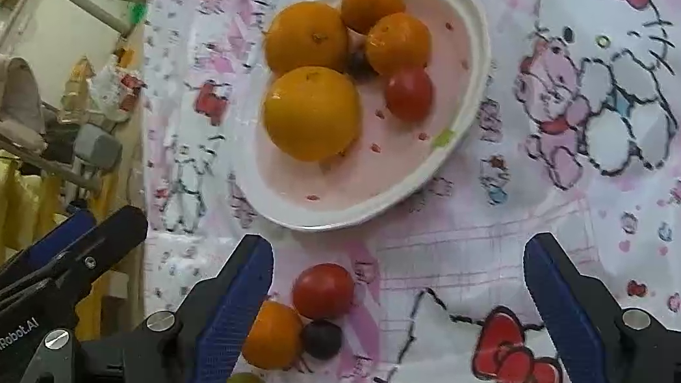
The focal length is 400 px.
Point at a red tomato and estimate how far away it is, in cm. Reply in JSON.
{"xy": [408, 91], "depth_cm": 22.8}
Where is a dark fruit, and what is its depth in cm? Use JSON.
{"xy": [321, 337], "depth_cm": 20.0}
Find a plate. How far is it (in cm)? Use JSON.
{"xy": [394, 158], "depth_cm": 23.8}
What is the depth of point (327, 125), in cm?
22.7
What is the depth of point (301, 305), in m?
0.205
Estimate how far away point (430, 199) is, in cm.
21.2
